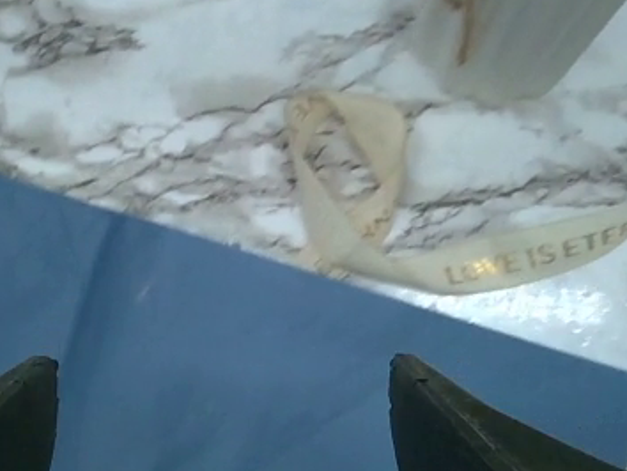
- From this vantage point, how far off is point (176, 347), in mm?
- 333 millimeters.
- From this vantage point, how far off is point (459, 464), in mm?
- 99 millimeters.
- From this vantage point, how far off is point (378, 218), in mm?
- 340 millimeters.
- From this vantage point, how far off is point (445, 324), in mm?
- 332 millimeters.
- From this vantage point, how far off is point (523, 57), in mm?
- 294 millimeters.
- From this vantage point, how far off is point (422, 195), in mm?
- 343 millimeters.
